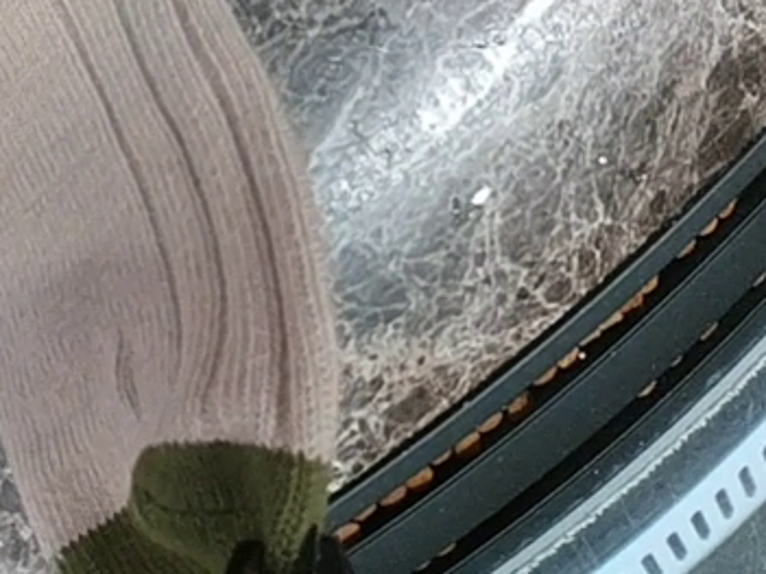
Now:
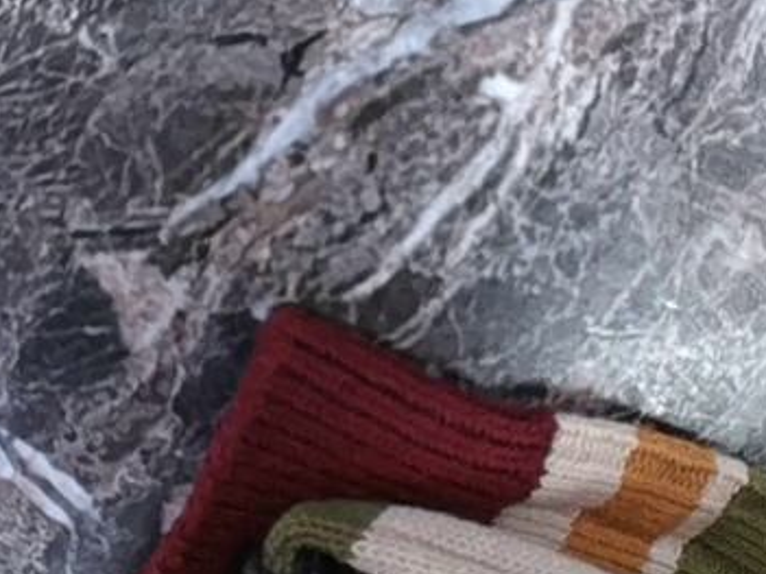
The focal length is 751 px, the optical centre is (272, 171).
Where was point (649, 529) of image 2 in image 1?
out of view
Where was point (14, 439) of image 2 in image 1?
out of view
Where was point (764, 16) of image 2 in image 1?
out of view
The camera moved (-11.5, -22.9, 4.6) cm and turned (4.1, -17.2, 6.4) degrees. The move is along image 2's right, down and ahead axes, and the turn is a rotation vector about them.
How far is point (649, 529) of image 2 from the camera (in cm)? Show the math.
Match in image 1: out of view, so can't triangulate
Estimated depth ≈ 9.0 cm
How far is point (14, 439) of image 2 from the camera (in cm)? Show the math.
Match in image 1: out of view, so can't triangulate
Estimated depth ≈ 10.5 cm
